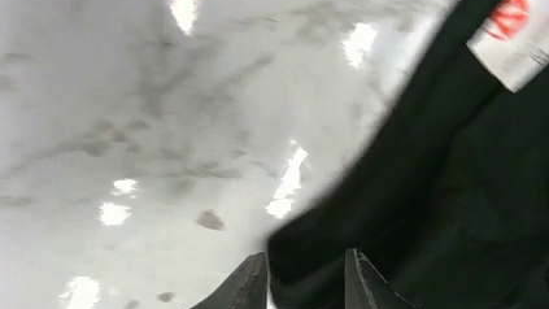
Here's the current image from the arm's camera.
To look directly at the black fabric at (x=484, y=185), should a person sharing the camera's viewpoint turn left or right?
Right.

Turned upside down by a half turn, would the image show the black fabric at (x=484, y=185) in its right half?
No.

